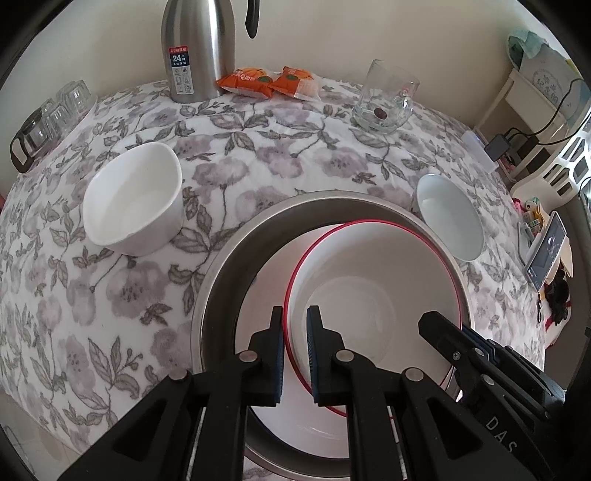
Input: Not the pixel distance, the real one: how far is the point at column 334, row 324 from the point at column 360, row 290?
a. 3.0 cm
b. 1.4 cm
Output: a
Input: I want to know how far the point at column 360, row 290 is from the camera.
a. 15.6 cm
b. 7.4 cm
Output: a
Input: How far back from the lens is the point at column 294, row 76?
a. 18.7 cm
b. 29.5 cm
c. 46.6 cm
d. 73.4 cm
Output: b
Input: Find the distance between the point at column 413, row 249 and the camera.
a. 13.4 cm
b. 20.4 cm
Output: a
Input: Camera-to-point at column 481, row 323 range?
a. 4.8 cm
b. 10.2 cm
c. 21.9 cm
Output: c
Input: Tell me how far into the scene the point at column 235, row 260 sits, measured from the camera.
a. 57.5 cm
b. 29.2 cm
c. 14.8 cm
Output: c
Input: Range to the point at column 334, row 324?
a. 14.9 cm
b. 9.2 cm
Output: a
